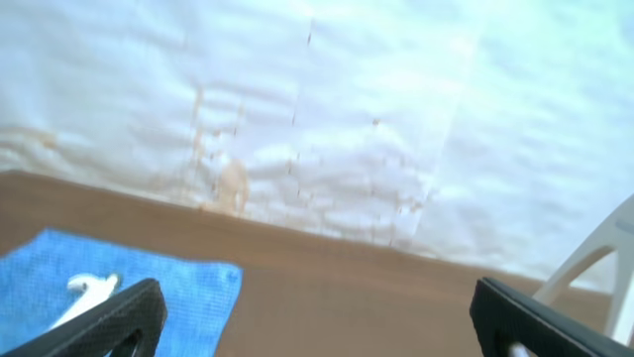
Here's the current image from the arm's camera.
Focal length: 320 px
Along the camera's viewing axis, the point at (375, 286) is 54.4 cm out.
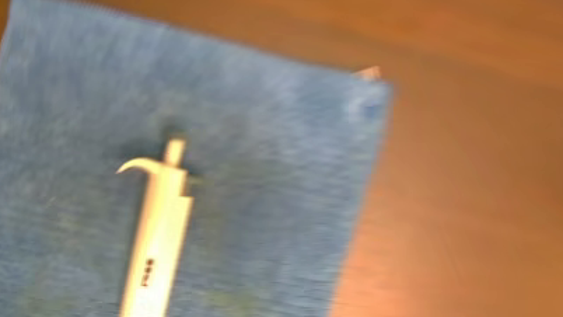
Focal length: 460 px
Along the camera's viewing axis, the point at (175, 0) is 34.5 cm out.
